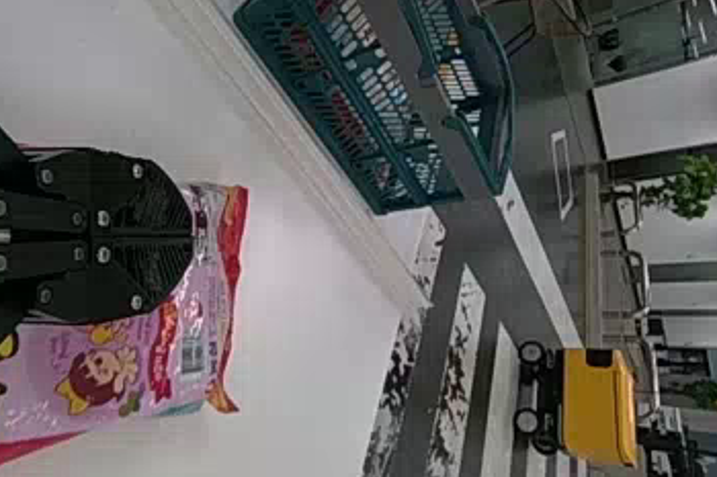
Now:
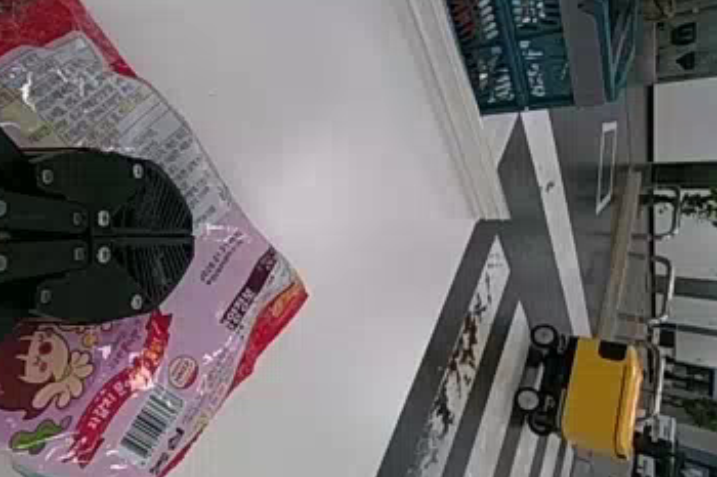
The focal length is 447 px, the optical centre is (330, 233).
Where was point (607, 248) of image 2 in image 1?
[579, 250]
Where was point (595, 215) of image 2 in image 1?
[560, 221]
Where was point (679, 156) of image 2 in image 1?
[629, 151]
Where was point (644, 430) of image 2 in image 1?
[651, 426]
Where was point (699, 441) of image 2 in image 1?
[707, 424]
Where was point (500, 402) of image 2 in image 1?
[500, 428]
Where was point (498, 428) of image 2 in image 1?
[503, 456]
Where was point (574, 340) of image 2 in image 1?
[561, 353]
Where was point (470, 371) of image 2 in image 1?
[462, 406]
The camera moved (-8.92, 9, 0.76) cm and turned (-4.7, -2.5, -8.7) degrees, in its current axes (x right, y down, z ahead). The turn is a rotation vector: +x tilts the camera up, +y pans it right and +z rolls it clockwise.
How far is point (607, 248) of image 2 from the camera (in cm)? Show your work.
Same point in image 1: (579, 250)
Lens distortion: small
Corrected for the turn = (579, 250) rotated by (4.7, 2.5, 8.7) degrees = (601, 253)
Disparity in x = 601 - 607 = -6 px, too small to triangulate
Depth: about 615.1 cm
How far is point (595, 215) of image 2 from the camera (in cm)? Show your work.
Same point in image 1: (560, 221)
Lens distortion: small
Corrected for the turn = (560, 221) rotated by (4.7, 2.5, 8.7) degrees = (588, 221)
Disparity in x = 588 - 595 = -7 px, too small to triangulate
Depth: about 529.9 cm
